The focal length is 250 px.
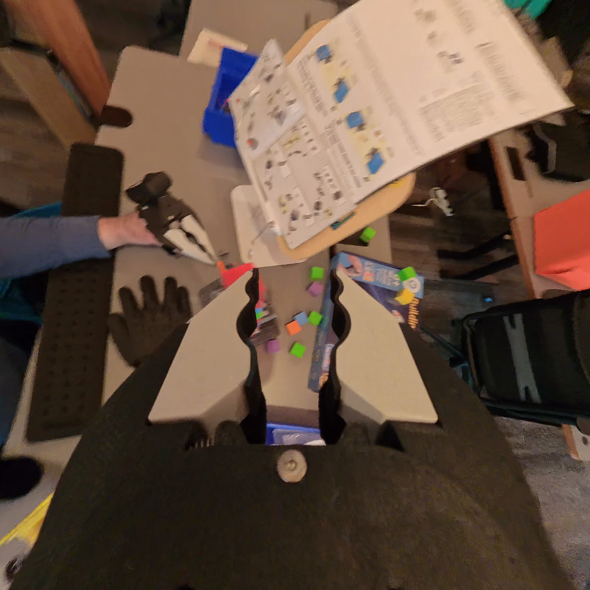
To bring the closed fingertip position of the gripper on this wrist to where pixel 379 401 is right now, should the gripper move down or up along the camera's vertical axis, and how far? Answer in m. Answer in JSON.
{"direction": "down", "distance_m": 0.043}

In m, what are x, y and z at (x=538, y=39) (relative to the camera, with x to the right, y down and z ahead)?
(2.001, -2.097, 2.033)

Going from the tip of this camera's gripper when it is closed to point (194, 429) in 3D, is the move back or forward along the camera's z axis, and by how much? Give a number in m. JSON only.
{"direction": "back", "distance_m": 0.092}

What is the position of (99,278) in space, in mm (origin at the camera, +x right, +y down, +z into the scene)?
(-393, -33, 496)

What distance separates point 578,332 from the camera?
0.864 metres

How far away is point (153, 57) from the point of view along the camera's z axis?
0.688 metres

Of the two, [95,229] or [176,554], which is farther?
[95,229]

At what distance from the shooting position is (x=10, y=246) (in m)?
0.416

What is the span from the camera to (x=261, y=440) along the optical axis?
0.449 metres

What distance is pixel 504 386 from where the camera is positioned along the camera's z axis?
1227mm

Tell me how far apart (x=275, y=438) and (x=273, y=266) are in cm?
36.3

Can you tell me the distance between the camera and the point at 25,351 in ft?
1.554

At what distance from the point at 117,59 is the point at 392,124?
105.07 inches

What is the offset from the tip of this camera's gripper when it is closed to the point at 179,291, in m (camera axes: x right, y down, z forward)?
(-0.244, 0.007, 0.369)

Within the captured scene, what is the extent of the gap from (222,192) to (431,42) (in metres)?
0.477

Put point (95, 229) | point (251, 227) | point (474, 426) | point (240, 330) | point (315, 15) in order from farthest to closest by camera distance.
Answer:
point (315, 15) → point (251, 227) → point (95, 229) → point (240, 330) → point (474, 426)

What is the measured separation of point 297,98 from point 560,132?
2216mm

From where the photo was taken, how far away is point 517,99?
32.8 centimetres

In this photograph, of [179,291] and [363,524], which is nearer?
[363,524]

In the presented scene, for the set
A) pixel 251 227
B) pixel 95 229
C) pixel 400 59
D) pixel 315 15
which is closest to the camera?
pixel 400 59

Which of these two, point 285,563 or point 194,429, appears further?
point 194,429

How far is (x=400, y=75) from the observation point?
351 mm

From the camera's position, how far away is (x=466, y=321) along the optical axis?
1430 millimetres

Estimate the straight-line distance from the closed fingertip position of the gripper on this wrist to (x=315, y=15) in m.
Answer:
2.001

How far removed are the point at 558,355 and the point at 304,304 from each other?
117.7cm

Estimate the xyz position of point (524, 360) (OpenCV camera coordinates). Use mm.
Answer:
(1064, 306, 1148)

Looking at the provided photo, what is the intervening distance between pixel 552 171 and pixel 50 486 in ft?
8.103
